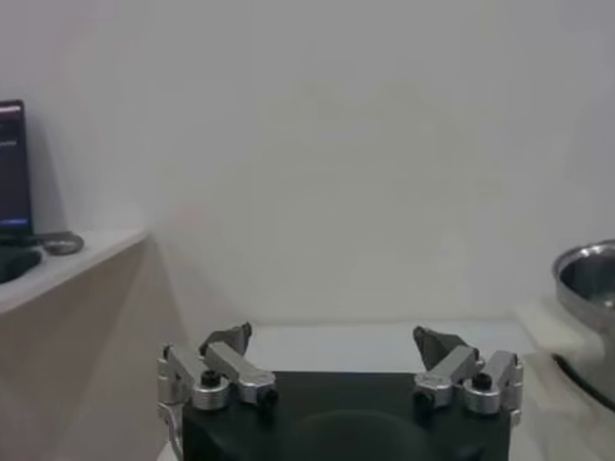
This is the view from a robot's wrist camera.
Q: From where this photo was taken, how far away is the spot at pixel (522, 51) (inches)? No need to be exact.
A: It's about 25in away.
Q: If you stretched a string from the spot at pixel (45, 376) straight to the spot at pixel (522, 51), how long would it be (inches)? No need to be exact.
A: I get 46in.
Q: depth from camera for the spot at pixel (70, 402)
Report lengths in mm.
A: Looks like 952mm.
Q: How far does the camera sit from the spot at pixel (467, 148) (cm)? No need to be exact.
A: 69cm or so.
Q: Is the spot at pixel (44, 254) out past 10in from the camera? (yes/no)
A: yes
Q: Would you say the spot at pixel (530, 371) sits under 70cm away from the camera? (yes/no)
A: yes
